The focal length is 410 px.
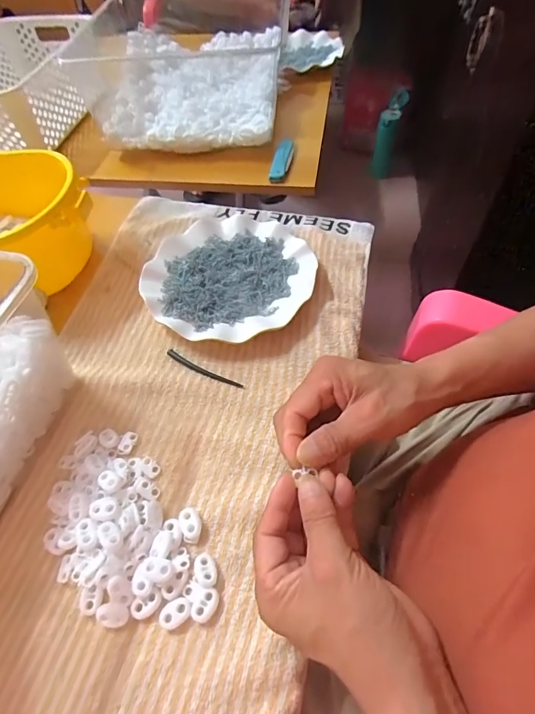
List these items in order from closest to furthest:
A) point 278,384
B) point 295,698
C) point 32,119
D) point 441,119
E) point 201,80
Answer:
point 295,698 < point 278,384 < point 32,119 < point 201,80 < point 441,119

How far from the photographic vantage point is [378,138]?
1365 millimetres

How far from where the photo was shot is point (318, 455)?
0.945ft

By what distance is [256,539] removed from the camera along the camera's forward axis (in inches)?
10.68

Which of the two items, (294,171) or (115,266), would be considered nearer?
(115,266)

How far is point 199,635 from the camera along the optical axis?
0.28 m

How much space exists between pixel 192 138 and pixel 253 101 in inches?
4.38

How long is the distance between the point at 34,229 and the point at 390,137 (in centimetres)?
131.8

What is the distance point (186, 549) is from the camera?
12.20 inches

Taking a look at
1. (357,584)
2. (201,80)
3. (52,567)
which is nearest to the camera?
(357,584)

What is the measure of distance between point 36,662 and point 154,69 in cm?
79.7

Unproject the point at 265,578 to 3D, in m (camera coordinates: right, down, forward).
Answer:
(-0.001, 0.136, 0.256)

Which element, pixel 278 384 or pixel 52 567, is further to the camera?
pixel 278 384

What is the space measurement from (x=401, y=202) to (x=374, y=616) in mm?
1517

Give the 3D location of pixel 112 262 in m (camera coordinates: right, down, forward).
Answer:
(-0.186, -0.114, 0.483)

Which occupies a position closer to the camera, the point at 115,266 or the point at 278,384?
the point at 278,384

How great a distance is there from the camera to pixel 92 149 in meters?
0.64

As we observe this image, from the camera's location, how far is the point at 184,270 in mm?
447

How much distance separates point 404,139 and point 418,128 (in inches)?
2.06

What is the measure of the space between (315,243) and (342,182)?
1141mm

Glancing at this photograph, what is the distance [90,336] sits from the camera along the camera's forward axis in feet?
1.42

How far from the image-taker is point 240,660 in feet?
0.88

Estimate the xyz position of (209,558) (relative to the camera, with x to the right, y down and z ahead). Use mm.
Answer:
(-43, 148, 304)
